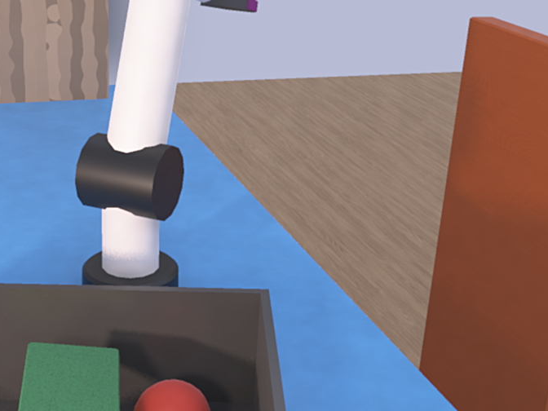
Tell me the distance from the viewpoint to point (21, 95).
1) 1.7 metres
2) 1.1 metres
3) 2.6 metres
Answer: 1
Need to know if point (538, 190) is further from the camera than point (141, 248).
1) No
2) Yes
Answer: 2
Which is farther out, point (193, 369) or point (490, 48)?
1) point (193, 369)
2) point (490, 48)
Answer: 2
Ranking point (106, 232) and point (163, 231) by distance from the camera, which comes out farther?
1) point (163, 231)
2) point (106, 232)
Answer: 1
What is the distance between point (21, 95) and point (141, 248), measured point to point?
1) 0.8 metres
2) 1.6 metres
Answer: 1
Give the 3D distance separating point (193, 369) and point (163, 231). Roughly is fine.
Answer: 0.4 metres
